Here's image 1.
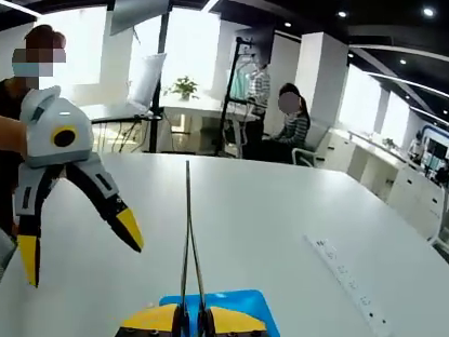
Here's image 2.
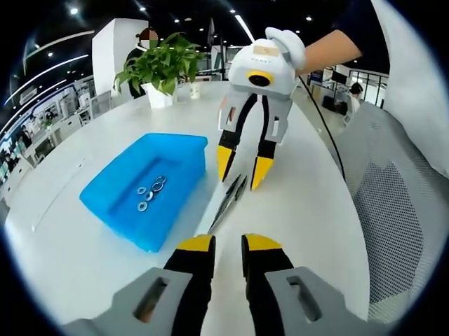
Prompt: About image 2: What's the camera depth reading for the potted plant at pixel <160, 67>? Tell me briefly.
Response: It's 0.429 meters away.

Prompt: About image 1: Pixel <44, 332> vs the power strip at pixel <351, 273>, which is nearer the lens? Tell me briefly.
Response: Pixel <44, 332> is closer to the camera.

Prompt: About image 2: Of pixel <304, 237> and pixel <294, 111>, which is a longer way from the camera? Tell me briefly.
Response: It's pixel <294, 111>.

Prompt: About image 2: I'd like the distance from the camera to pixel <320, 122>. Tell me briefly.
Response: I'd say 2.711 meters.

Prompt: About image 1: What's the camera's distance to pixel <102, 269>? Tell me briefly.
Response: The camera is 0.277 meters from pixel <102, 269>.

